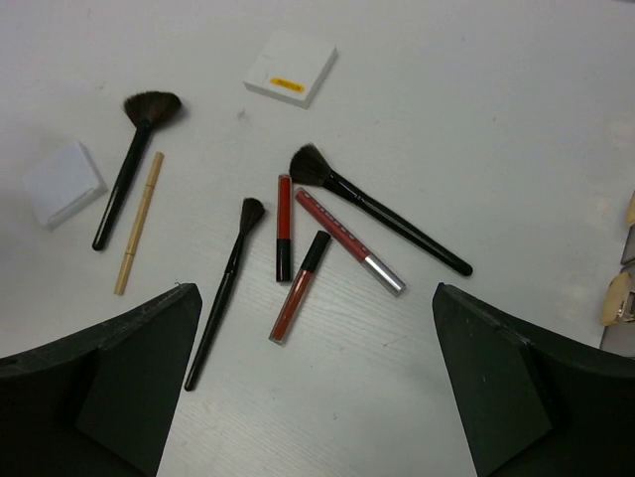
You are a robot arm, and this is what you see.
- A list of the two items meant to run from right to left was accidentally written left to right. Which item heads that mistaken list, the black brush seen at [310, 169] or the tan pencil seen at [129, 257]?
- The tan pencil
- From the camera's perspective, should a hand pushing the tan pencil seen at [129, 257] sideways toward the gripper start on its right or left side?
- Left
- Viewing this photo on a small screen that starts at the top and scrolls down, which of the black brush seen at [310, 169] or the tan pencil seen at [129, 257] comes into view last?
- The tan pencil
